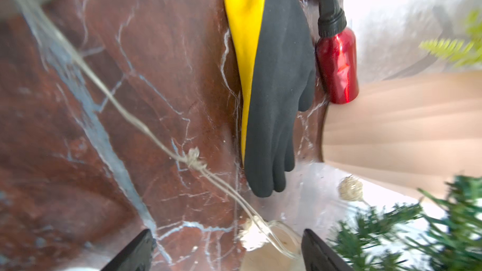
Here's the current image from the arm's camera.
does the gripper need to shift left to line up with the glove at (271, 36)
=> No.
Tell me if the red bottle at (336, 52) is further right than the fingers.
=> Yes.
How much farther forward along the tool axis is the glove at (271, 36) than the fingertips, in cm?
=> ~7.2 cm.
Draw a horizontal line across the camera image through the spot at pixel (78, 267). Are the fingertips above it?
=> Yes.
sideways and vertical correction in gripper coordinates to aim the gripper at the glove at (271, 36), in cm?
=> Right 3.0 cm; up 9.0 cm.
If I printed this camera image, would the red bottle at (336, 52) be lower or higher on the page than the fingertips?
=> Higher.
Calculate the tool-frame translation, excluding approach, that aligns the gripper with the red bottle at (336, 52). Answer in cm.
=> Right 14.9 cm; up 7.5 cm.
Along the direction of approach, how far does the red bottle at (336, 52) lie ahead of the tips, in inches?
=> ~7.9 in.
